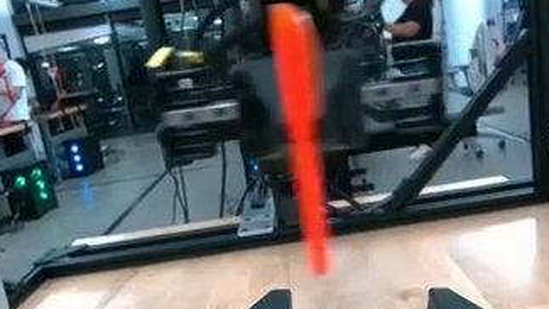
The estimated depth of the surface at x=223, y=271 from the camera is 27.3 in.
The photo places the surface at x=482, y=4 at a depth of 176.4 in.
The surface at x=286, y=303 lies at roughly 3.8 in from the camera.
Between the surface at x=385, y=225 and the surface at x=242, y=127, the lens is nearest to the surface at x=242, y=127.
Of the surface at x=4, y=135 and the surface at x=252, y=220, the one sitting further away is the surface at x=4, y=135.
